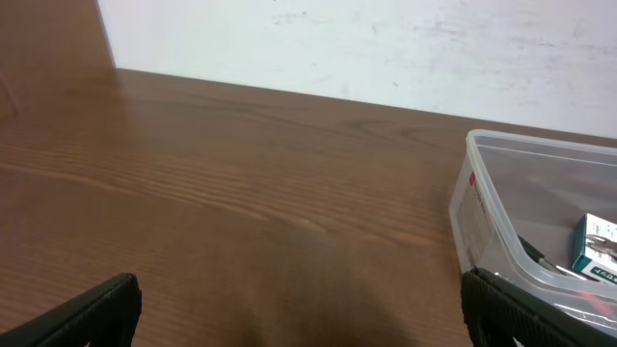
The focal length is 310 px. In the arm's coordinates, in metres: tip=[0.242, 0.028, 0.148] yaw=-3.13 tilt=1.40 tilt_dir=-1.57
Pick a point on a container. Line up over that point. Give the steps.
Container: pixel (482, 222)
Going straight down, the gripper lands: below the image
Offset right in the image ≈ 0.145 m
Offset up in the image ≈ 0.124 m
Image right, in the arm's axes = (cos(yaw), sin(yaw)) = (cos(-3.13), sin(-3.13)) = (-1.000, -0.012)
Image up, in the arm's axes = (-sin(yaw), cos(yaw)) = (0.012, -1.000)
Move = offset right * image right + offset up * image up = 0.145 * (-1.000, -0.012) + 0.124 * (0.012, -1.000) = (-0.144, -0.126) m
New position = tip + move = (0.242, 0.028) + (-0.144, -0.126) = (0.098, -0.098) m
Distance to move = sqrt((-0.144)^2 + (-0.126)^2) = 0.191 m
Lined up before the move (within 0.02 m)? 0.191 >= 0.02, so no
